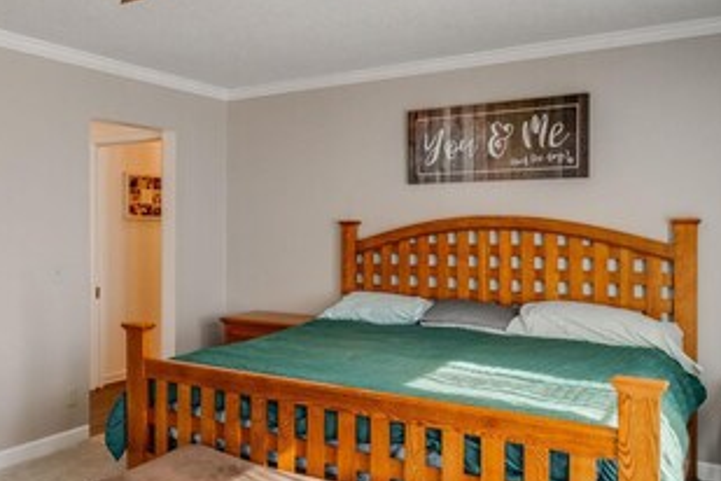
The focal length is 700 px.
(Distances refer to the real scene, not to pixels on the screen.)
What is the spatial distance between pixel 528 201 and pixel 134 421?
2.80m

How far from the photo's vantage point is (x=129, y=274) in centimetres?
587

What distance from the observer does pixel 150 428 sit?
293 centimetres

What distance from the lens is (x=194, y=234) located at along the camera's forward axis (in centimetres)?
519

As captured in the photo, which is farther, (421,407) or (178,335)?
(178,335)

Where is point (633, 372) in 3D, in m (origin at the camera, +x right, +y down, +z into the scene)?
(1.14, 0.58, 3.36)

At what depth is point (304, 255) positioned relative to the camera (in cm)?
526

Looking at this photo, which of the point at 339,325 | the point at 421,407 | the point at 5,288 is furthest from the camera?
the point at 339,325

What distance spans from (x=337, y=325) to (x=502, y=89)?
5.91ft

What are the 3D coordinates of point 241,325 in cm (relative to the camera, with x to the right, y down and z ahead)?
(-85, 60, 486)

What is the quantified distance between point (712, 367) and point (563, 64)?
187cm

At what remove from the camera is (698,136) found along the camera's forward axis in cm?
424

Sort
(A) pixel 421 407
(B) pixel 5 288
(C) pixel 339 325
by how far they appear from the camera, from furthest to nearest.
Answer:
1. (C) pixel 339 325
2. (B) pixel 5 288
3. (A) pixel 421 407

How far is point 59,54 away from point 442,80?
2.46 metres

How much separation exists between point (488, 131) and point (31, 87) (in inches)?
111

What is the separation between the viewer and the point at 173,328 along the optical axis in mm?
5010

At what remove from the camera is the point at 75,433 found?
13.6 ft

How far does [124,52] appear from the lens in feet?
13.7

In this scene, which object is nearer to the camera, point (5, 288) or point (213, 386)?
point (213, 386)

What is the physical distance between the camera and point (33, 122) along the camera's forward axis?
12.6 feet

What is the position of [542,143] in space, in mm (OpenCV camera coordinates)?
(1045, -581, 4526)

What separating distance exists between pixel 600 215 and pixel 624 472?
2449 mm
